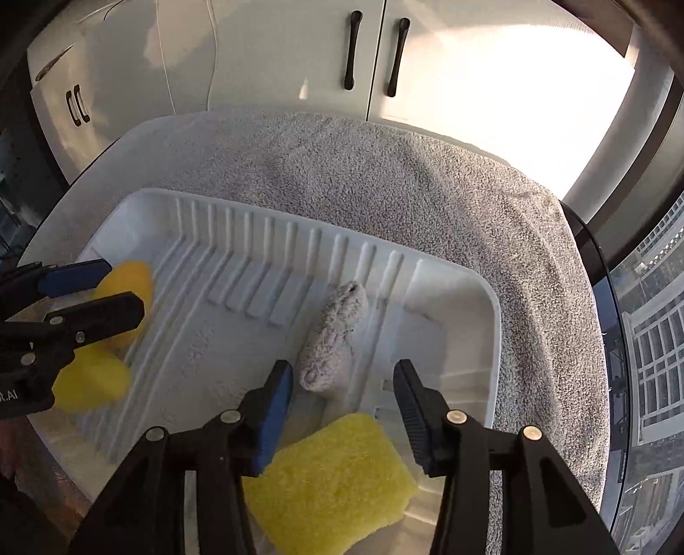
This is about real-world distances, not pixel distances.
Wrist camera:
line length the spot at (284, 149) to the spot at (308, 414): 24 centimetres.
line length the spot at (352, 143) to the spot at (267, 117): 13 centimetres.
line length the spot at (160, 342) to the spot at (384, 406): 13 centimetres.
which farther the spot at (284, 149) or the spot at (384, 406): The spot at (284, 149).
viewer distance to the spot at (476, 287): 13 centimetres.
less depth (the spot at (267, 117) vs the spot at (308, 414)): The spot at (308, 414).
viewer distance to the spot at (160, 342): 13 centimetres.
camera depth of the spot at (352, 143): 26 centimetres.
